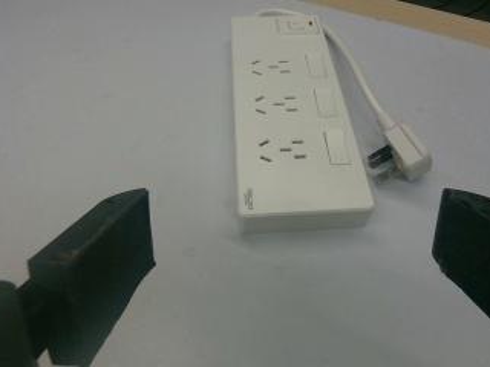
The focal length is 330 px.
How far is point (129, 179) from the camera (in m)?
0.243
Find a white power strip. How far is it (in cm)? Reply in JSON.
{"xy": [303, 188], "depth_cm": 21.3}
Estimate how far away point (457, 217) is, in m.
0.087
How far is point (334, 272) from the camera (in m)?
0.208
